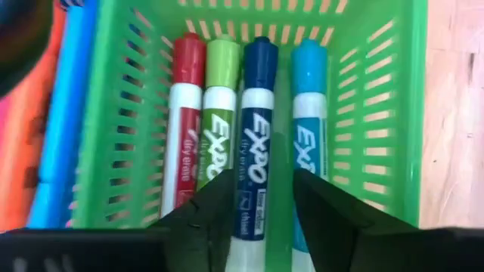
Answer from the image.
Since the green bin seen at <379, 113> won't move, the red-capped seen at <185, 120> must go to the right in the image to meet it.
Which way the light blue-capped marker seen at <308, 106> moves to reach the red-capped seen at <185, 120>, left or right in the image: left.
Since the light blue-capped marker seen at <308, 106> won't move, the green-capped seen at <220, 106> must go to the right in the image to meet it.
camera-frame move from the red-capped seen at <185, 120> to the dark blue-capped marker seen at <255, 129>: 3 cm to the right, 0 cm down and 0 cm back
